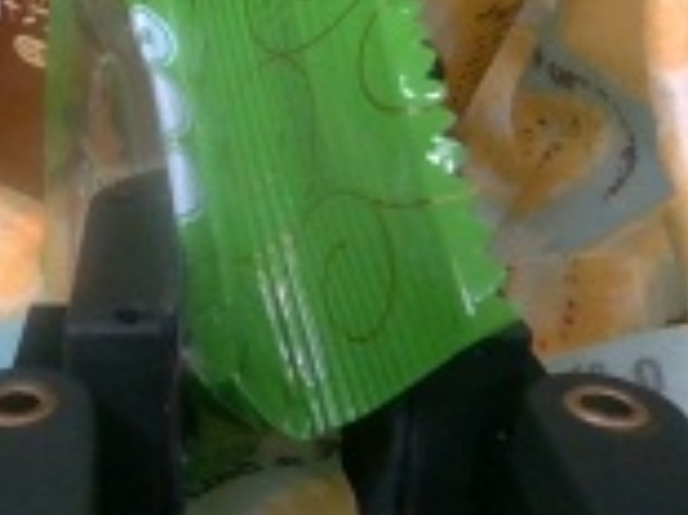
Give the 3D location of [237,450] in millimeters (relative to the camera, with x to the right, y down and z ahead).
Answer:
(-10, 19, 94)

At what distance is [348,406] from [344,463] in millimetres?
13

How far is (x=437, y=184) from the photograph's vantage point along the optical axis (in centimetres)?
7.9

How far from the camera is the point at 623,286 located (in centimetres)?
13.2

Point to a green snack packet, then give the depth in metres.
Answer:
(264,55), 0.088 metres

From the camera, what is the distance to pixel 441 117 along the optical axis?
0.080m

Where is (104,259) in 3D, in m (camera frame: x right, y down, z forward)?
(-0.022, 0.000, 0.085)

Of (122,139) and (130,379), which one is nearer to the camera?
(130,379)

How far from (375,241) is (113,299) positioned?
0.022 metres

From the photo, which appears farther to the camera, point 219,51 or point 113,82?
point 113,82

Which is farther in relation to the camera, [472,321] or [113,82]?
[113,82]

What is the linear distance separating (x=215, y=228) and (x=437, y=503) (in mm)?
31

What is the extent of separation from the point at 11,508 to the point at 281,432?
3.0 cm

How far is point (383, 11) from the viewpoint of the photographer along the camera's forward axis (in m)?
0.081

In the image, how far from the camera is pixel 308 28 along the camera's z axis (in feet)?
0.280

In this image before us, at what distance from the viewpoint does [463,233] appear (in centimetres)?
7.9

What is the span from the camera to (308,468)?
9.5 centimetres

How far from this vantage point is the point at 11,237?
23.5cm
